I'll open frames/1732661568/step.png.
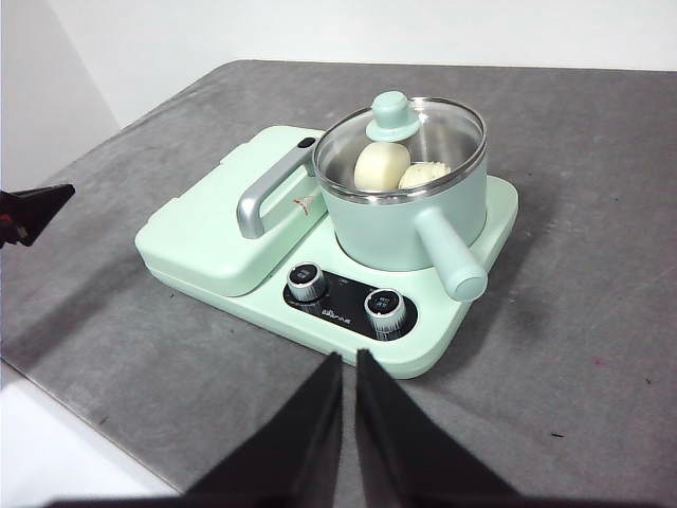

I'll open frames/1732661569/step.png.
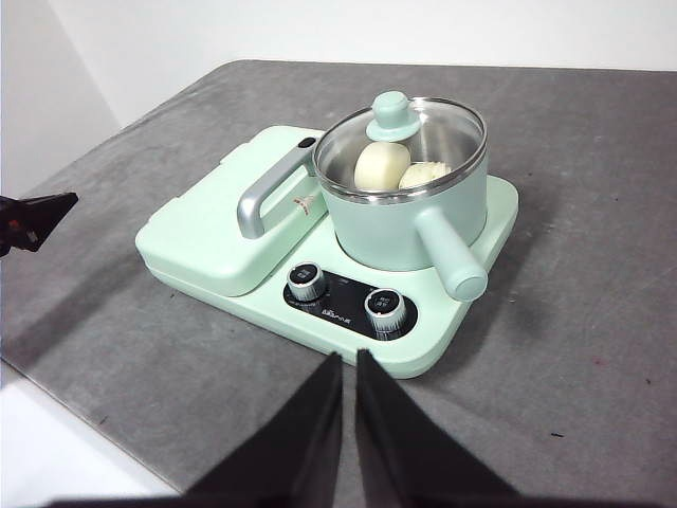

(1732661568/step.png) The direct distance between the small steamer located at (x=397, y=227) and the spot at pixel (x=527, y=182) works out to 0.26 m.
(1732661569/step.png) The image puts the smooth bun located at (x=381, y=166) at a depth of 0.45 m.
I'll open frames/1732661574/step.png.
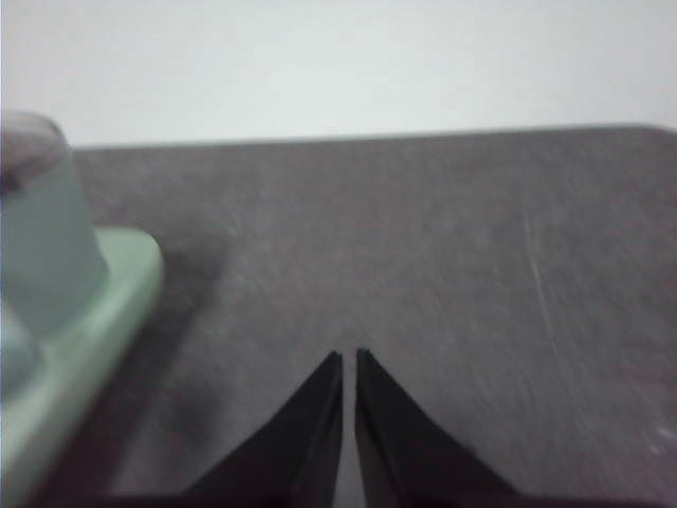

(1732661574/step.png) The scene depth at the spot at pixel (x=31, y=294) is 0.23 m.
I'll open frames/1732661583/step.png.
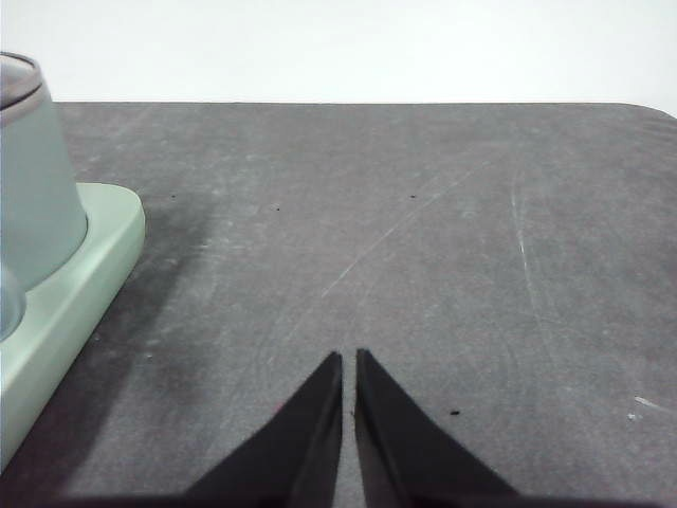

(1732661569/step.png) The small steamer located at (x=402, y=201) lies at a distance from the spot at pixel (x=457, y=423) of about 0.18 m.
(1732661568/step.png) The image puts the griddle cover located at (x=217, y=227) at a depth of 0.49 m.
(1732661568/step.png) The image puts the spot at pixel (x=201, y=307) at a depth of 0.54 m.
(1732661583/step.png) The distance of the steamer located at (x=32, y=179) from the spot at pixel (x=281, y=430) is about 0.22 m.
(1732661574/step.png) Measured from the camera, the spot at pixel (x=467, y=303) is 0.35 m away.
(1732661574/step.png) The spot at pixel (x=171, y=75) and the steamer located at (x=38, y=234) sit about 0.50 m from each other.
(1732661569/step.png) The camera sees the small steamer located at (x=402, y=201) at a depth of 0.38 m.
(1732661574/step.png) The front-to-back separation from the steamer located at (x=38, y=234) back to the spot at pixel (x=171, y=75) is 0.43 m.
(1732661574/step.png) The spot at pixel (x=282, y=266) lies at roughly 0.40 m from the camera.
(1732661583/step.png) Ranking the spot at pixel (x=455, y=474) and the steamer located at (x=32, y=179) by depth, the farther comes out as the steamer located at (x=32, y=179).
